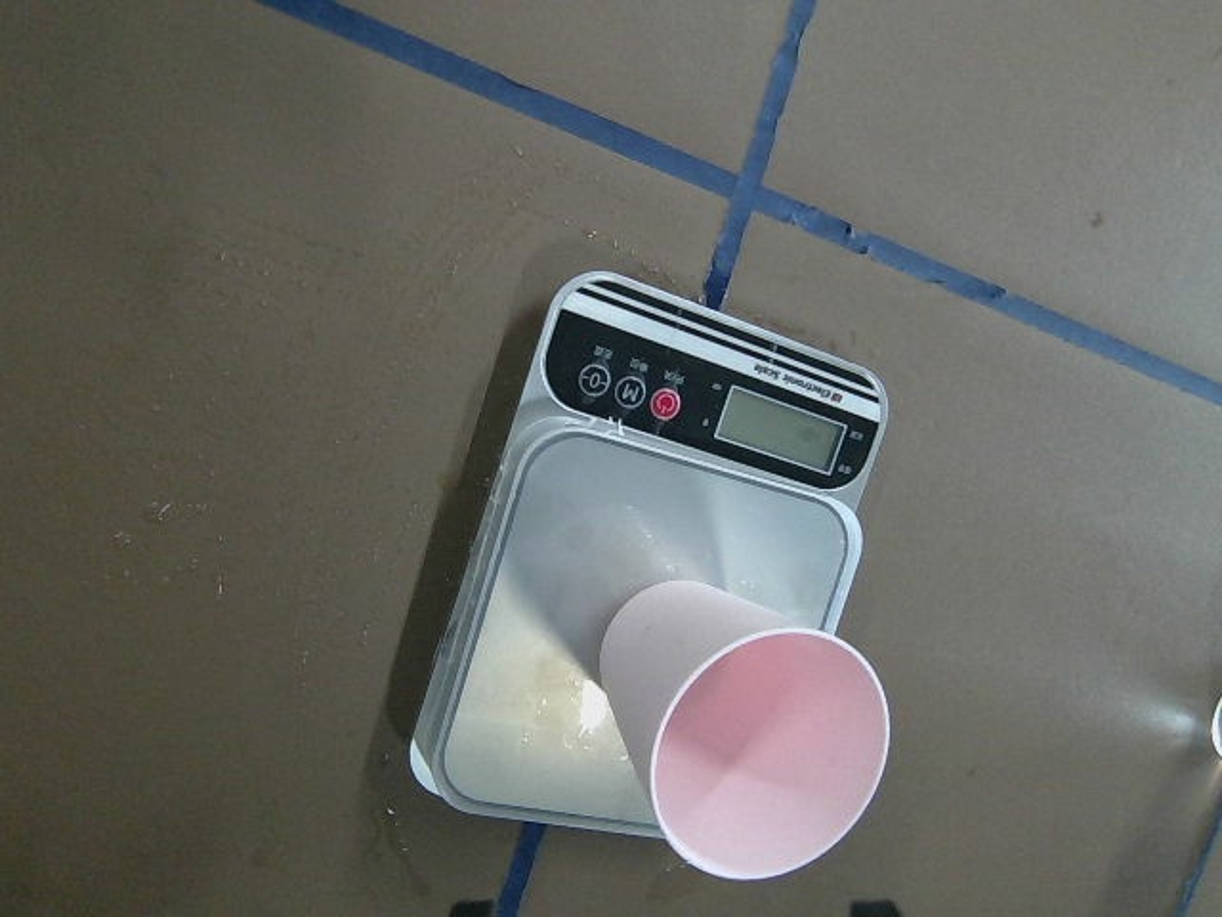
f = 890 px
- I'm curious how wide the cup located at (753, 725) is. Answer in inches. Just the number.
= 3.1
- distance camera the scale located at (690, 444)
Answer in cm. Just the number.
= 34.3
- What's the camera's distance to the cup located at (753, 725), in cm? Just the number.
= 31.1
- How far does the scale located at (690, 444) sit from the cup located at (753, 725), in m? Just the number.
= 0.106
